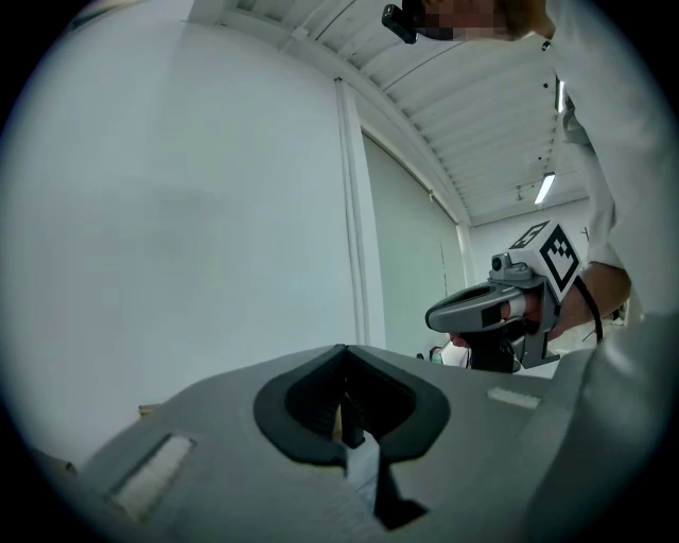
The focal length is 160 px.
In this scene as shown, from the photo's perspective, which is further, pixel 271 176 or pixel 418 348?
pixel 418 348

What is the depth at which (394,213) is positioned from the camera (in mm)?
1218

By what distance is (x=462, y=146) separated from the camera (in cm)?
143.1

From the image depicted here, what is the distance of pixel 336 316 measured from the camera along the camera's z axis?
0.472 m

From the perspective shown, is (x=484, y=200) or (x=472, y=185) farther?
(x=484, y=200)

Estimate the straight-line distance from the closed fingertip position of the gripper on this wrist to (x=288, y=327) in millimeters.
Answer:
307

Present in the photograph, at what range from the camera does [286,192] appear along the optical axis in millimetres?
424

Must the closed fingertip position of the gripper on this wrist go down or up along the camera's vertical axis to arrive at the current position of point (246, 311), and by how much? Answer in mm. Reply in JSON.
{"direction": "down", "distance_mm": 38}

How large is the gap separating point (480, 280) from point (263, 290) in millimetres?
4257

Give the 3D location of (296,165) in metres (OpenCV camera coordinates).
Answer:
(-0.145, -0.336, 0.457)

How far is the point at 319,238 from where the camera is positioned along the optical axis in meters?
0.479

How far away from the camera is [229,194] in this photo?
31.7cm

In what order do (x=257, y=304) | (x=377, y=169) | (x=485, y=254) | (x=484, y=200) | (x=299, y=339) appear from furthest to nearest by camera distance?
(x=485, y=254) → (x=484, y=200) → (x=377, y=169) → (x=299, y=339) → (x=257, y=304)

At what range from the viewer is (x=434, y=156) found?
1.628 metres

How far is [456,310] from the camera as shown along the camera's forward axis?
0.474 ft

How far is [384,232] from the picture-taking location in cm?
108.1

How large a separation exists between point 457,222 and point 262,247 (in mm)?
3873

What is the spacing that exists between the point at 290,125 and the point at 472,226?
4.424 meters

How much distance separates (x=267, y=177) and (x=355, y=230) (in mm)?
336

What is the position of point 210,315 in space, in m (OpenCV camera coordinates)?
(-0.262, 0.093, 0.263)

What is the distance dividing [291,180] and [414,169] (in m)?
1.757

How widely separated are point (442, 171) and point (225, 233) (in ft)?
8.540

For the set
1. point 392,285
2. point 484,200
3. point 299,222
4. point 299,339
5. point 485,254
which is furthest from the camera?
point 485,254

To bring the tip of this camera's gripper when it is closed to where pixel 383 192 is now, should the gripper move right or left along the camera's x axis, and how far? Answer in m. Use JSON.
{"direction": "right", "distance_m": 0.325}

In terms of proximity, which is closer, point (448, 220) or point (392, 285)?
point (392, 285)

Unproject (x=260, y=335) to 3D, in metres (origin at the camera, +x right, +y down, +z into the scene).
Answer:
(-0.181, 0.149, 0.322)

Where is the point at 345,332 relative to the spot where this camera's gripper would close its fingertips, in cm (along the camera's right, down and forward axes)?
(0.5, 14.6, 37.4)
